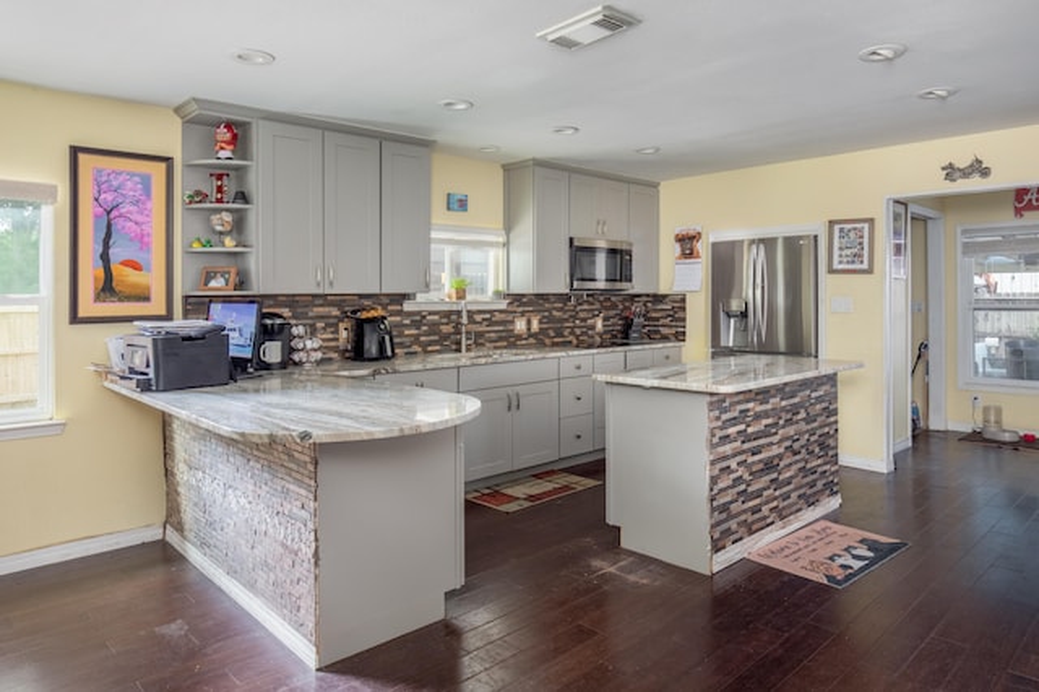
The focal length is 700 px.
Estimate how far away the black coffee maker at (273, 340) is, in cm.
393.4
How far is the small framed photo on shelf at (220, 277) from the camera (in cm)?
391.6
